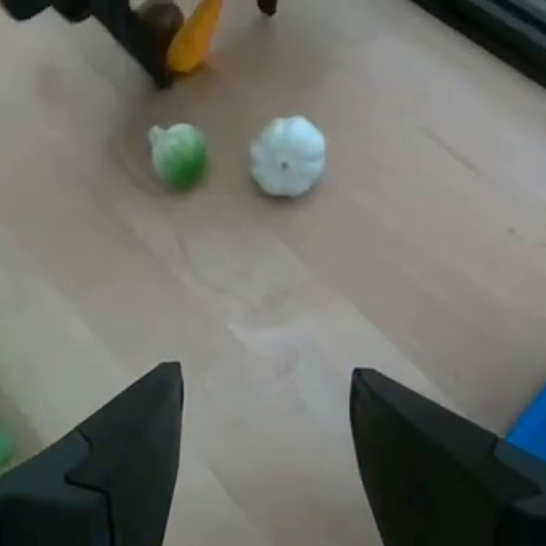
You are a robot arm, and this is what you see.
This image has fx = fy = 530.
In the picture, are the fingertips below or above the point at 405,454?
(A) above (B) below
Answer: (A) above
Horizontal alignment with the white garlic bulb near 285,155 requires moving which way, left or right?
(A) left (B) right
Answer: (B) right
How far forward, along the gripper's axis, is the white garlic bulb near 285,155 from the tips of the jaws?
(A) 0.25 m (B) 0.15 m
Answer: (B) 0.15 m
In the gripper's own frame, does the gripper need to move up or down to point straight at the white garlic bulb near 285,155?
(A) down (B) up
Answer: (B) up
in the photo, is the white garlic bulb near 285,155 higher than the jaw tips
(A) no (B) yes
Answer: (B) yes
